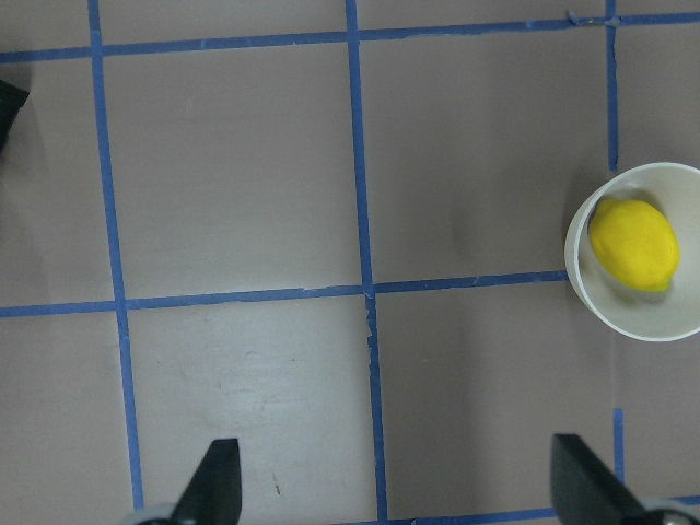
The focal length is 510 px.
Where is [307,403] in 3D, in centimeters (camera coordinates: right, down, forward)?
(-4.4, 13.6, 49.6)

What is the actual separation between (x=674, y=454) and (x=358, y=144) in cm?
44.1

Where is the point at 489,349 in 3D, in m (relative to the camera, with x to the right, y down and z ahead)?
(0.133, 0.083, 0.496)

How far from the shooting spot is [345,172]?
1.579 feet

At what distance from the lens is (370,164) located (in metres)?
0.481

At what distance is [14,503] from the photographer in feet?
1.635

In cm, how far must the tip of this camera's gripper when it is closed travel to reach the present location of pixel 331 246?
33.6

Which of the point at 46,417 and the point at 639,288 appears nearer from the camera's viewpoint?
the point at 639,288

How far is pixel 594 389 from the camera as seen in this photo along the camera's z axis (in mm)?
501

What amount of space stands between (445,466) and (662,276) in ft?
0.875

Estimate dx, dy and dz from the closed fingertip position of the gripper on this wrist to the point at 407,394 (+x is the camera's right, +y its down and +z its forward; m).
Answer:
(0.041, 0.070, 0.337)

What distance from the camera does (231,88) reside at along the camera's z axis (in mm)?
474

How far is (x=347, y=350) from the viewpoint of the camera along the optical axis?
0.493 meters

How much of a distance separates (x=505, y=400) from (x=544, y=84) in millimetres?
306

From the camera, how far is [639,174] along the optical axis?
0.429 metres

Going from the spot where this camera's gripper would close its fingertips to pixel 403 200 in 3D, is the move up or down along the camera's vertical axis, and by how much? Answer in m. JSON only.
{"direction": "up", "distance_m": 0.119}

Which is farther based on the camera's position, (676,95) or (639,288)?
(676,95)

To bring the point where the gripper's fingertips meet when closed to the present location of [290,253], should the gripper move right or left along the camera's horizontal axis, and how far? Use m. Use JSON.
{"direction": "left", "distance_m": 0.072}

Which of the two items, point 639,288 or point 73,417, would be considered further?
point 73,417

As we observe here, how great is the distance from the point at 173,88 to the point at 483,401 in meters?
0.423

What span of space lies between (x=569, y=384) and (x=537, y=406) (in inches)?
1.49

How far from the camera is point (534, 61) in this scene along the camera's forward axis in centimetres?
47.7

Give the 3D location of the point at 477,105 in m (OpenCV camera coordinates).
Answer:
(0.117, -0.150, 0.479)

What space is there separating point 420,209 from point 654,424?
12.57 inches

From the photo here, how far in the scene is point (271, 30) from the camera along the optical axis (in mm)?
471
